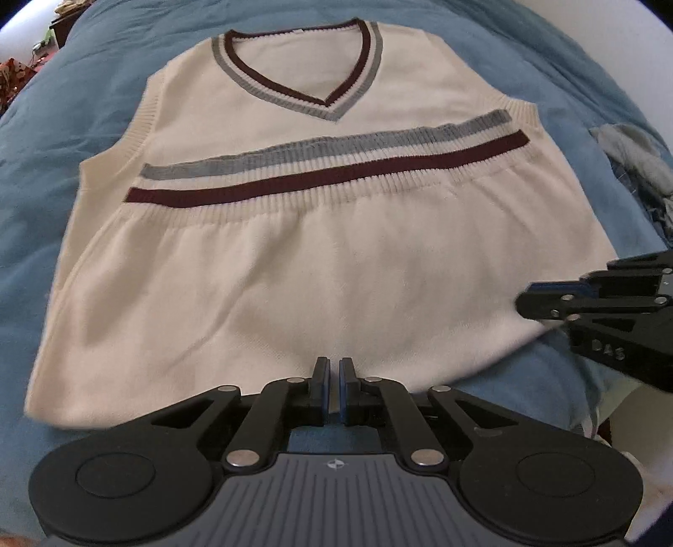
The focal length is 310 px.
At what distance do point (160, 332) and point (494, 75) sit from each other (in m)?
0.440

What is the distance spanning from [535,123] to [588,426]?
29.9 centimetres

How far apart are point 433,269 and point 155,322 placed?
17.7cm

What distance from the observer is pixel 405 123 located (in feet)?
0.787

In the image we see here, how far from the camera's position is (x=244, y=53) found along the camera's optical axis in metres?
0.280

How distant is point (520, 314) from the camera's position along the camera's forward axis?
0.186 m

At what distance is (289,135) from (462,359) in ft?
0.706

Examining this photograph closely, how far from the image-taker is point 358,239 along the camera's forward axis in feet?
0.648

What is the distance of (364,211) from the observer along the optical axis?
0.204m

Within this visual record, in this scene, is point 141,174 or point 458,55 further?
point 458,55

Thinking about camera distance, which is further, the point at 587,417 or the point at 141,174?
the point at 141,174

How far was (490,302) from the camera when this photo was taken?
0.620ft

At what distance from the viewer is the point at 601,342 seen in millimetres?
122

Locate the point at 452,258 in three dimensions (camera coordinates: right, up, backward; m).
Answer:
(0.076, 0.023, -0.192)

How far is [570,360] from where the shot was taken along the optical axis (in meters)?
0.178

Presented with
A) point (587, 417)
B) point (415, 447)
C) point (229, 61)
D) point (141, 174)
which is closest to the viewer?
point (415, 447)

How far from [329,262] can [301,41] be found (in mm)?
306

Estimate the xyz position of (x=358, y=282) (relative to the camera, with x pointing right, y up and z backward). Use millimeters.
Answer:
(14, 7, -189)

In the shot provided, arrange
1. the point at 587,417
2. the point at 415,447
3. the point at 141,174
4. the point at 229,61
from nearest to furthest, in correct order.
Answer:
the point at 415,447 < the point at 587,417 < the point at 141,174 < the point at 229,61

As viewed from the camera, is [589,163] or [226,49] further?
[226,49]

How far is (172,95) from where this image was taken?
24.9cm

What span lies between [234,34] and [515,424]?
46.6 cm

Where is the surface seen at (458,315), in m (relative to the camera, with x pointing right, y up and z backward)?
(0.077, -0.013, -0.184)
